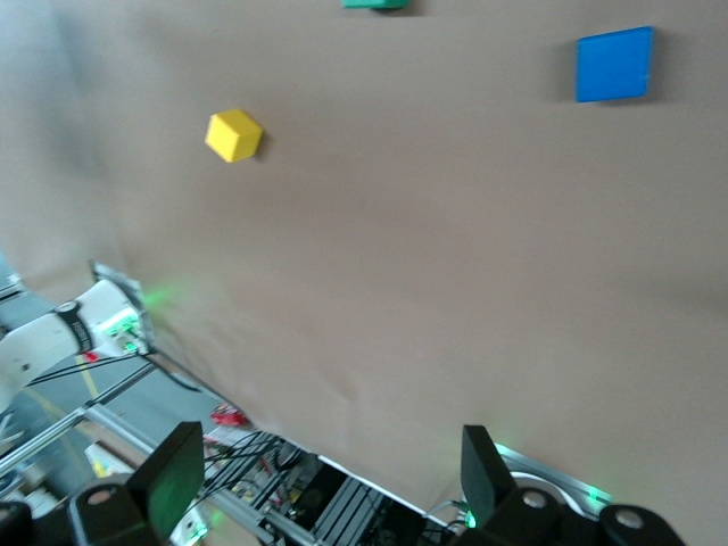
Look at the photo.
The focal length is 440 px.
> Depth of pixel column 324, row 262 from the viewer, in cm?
About 68.4 cm.
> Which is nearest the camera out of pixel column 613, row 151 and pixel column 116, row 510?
Pixel column 116, row 510.
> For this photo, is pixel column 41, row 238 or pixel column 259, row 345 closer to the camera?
Pixel column 259, row 345.
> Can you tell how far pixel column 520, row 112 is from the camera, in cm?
About 44.5 cm.
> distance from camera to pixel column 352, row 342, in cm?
About 73.4 cm.
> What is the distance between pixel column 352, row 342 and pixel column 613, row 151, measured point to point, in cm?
About 47.1 cm.
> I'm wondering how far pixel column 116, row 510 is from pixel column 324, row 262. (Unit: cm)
About 58.7 cm.
